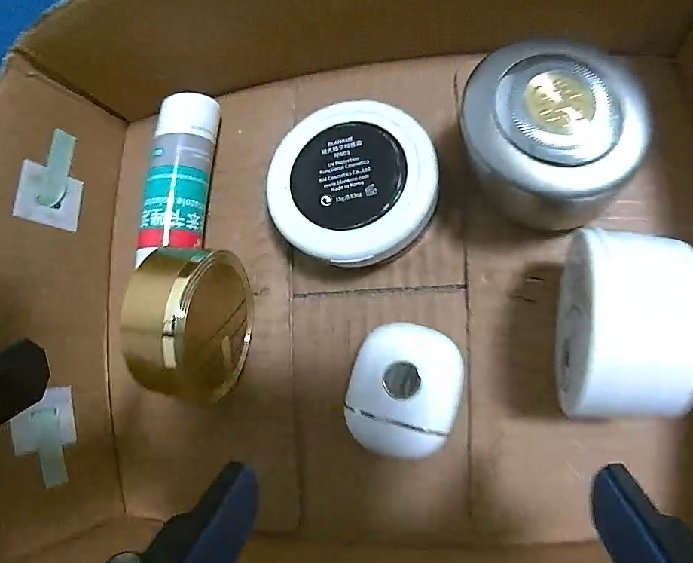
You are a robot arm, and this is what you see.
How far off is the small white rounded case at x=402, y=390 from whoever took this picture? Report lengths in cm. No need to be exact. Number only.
17
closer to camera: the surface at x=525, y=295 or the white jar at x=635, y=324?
white jar at x=635, y=324
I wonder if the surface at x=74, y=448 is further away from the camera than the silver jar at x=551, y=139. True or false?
true
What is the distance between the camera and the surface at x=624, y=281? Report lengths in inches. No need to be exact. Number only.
4
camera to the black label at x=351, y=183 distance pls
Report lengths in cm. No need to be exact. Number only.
17
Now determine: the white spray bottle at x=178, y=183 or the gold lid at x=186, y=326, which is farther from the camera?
white spray bottle
